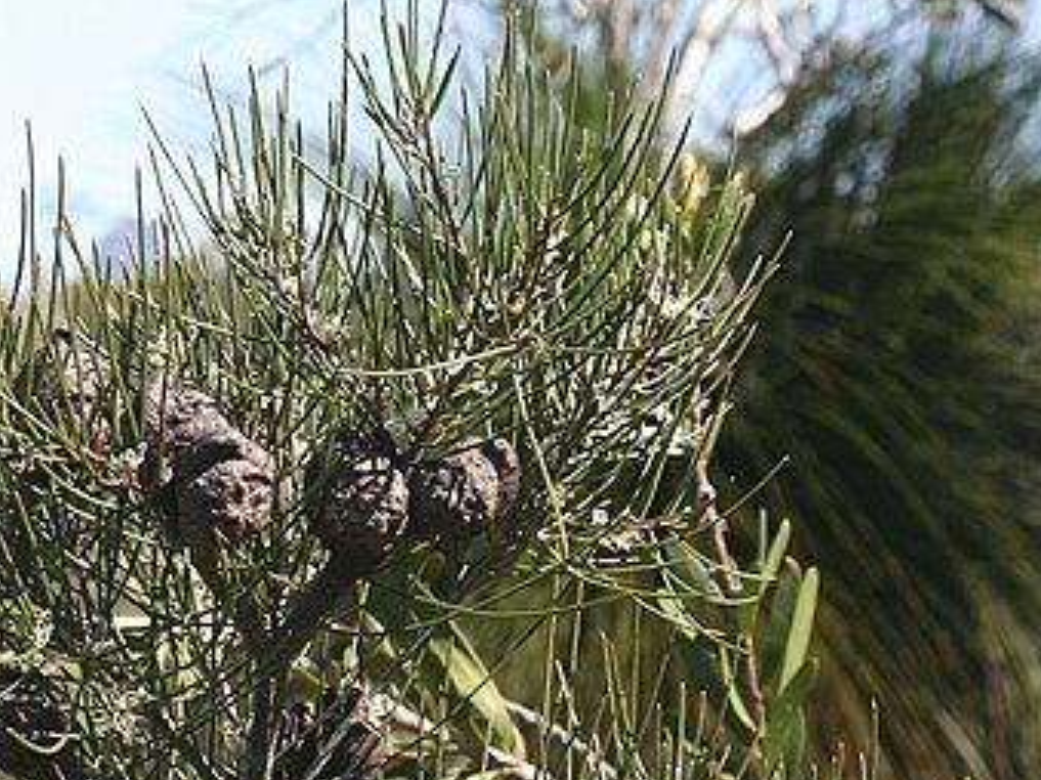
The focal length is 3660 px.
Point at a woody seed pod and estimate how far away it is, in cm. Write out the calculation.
Location: (204, 468)
Endpoints: (155, 379), (241, 542)
Size in the image = √((241 − 155)² + (542 − 379)²) = 184 px
Real size ≈ 3.2 cm
Depth = focal length × real size ÷ size in the image = 3660 × 3.2 ÷ 184 = 63.7 cm
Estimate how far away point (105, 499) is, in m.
0.647
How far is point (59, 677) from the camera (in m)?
0.649
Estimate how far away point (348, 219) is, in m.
0.656
